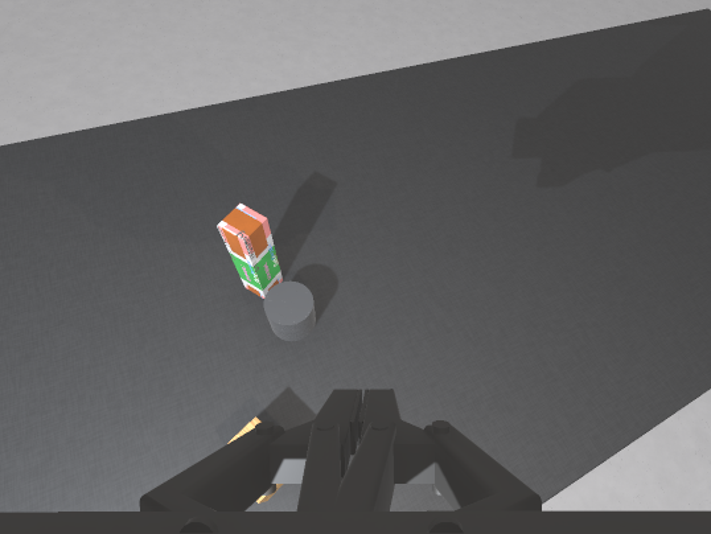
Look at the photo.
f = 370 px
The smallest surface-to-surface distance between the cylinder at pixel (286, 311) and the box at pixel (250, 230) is 0.7 inches.
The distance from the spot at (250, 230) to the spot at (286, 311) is 3.8 inches.
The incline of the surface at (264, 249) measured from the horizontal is 90 degrees.
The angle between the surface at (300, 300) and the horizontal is 0 degrees.
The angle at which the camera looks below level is 60 degrees.
